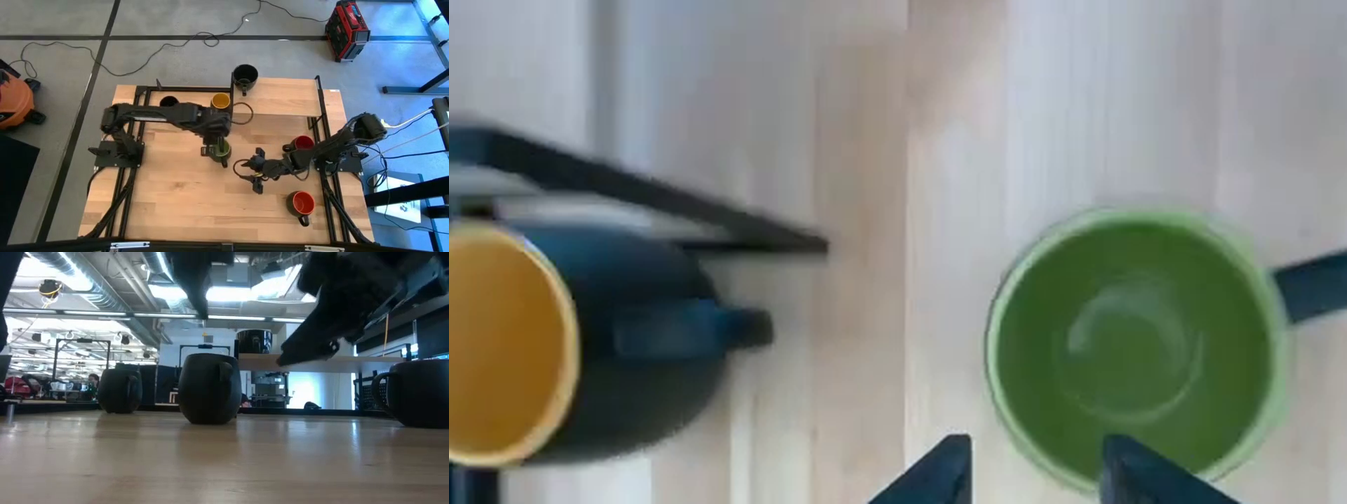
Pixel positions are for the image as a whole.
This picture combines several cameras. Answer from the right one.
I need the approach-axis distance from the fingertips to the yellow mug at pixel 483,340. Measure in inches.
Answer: ~5.9 inches
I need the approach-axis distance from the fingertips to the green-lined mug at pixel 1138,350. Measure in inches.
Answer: ~6.0 inches
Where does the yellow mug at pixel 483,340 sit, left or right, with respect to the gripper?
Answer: left
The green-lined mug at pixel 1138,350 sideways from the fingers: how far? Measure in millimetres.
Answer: right by 57 millimetres
